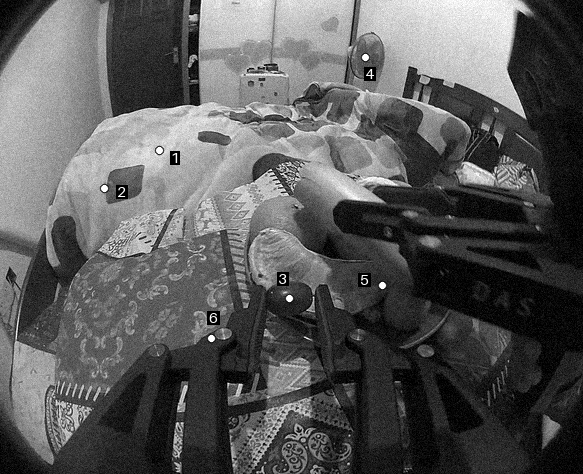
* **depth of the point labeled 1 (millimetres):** 406
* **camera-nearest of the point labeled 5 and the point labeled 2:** point labeled 5
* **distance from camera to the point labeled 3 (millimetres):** 113
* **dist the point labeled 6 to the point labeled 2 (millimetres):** 460
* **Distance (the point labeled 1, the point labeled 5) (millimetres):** 495
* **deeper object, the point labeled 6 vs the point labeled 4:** point labeled 4
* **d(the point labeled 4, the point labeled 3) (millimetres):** 1844
